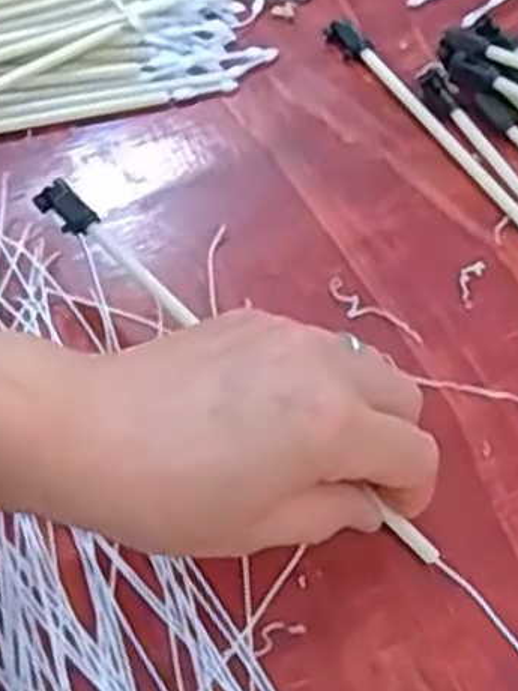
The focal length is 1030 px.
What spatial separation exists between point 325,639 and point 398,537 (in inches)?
1.70

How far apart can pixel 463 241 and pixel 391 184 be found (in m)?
0.043

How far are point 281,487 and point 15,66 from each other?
25.9 centimetres

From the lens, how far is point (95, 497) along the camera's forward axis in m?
0.303

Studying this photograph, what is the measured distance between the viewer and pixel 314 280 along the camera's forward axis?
43.0 cm

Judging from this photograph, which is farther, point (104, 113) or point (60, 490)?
point (104, 113)

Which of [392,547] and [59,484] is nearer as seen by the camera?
[59,484]

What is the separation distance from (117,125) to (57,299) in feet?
0.301

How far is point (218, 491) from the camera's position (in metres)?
0.303

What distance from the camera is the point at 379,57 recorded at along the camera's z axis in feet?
1.600

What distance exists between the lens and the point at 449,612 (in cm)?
36.0

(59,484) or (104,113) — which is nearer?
(59,484)

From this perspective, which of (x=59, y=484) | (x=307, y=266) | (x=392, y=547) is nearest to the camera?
(x=59, y=484)

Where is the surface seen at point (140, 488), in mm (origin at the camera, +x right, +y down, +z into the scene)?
(-34, 41, 302)

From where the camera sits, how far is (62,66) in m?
0.473

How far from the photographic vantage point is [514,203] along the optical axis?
44.7 centimetres

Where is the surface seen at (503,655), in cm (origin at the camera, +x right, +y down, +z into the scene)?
(8.4, 10.6, 35.3)

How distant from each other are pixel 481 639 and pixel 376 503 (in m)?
0.059

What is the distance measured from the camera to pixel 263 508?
314 millimetres

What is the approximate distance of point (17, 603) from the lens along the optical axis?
1.181 feet

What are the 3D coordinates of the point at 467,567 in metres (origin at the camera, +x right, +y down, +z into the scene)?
(0.075, 0.079, 0.367)

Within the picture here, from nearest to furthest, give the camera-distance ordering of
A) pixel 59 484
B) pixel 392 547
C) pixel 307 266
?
pixel 59 484 → pixel 392 547 → pixel 307 266

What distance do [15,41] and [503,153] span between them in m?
0.226
